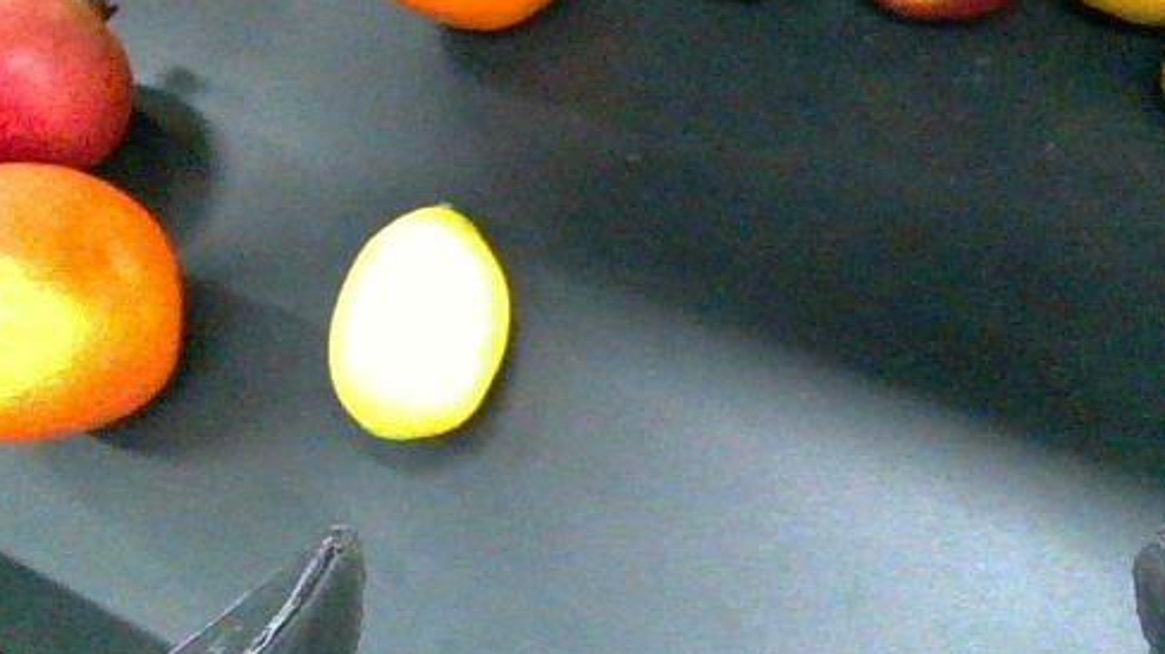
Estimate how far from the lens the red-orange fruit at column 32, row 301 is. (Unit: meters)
0.288 metres.
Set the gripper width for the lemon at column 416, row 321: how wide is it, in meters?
0.058 metres.
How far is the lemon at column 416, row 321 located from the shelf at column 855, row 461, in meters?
0.147 metres.
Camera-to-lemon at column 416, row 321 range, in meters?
0.297 metres.
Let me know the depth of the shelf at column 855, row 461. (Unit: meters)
0.309 metres.
